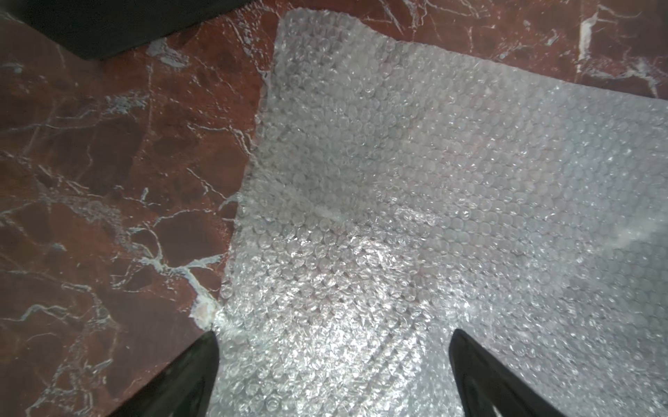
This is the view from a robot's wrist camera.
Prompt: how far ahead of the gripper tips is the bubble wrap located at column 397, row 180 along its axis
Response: Around 11.1 cm

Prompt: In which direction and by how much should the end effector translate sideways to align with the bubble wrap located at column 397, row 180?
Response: Right by 5.1 cm

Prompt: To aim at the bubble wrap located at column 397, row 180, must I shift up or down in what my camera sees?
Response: Up

